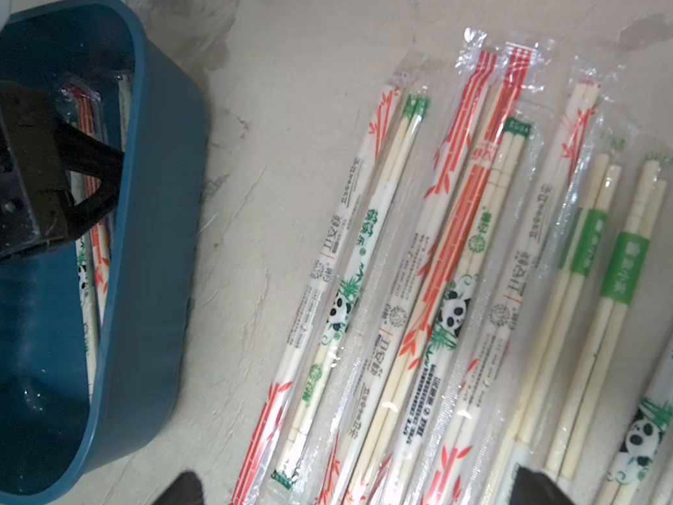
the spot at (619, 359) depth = 7 in
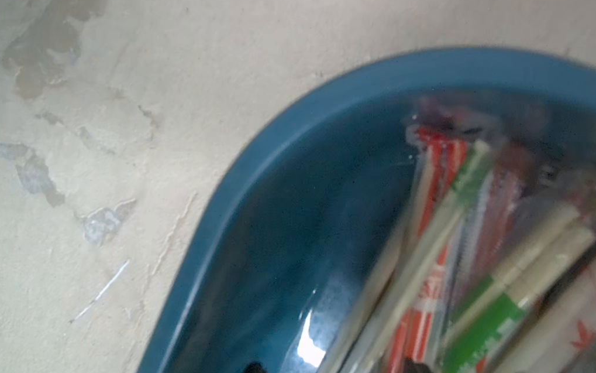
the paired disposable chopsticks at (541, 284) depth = 4 in
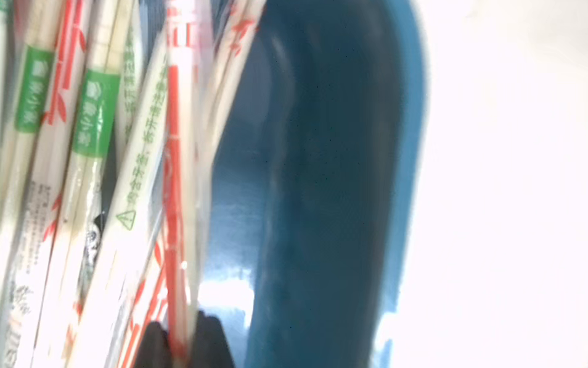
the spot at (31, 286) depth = 5 in
